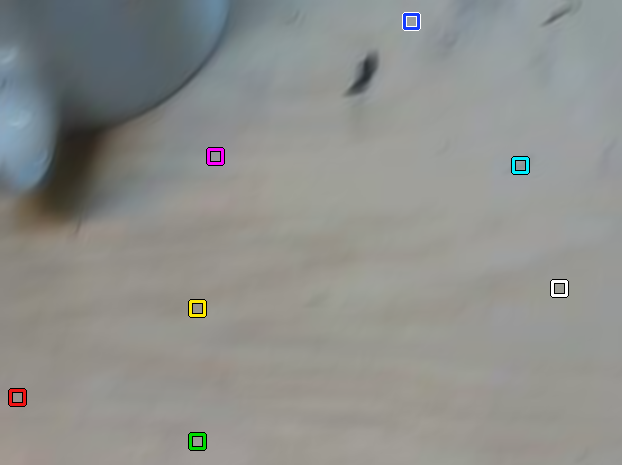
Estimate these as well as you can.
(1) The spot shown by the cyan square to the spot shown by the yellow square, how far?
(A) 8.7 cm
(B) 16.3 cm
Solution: (A) 8.7 cm
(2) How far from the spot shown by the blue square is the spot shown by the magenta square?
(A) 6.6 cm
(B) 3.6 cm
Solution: (A) 6.6 cm
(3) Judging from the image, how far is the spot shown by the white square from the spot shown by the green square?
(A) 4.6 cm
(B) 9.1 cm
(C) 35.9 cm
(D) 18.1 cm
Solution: (B) 9.1 cm
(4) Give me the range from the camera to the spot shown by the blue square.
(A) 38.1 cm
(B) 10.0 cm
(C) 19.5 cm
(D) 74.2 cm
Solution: (A) 38.1 cm
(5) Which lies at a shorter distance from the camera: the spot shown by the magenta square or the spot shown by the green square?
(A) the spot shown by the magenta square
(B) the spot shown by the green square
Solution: (B) the spot shown by the green square
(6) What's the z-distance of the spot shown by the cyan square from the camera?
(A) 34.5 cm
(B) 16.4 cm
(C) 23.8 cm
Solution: (A) 34.5 cm
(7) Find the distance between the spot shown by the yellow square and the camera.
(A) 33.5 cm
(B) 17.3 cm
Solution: (A) 33.5 cm
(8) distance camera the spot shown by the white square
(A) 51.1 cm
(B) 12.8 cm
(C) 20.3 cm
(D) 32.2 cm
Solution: (D) 32.2 cm
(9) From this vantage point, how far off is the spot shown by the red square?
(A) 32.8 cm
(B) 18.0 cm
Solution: (A) 32.8 cm
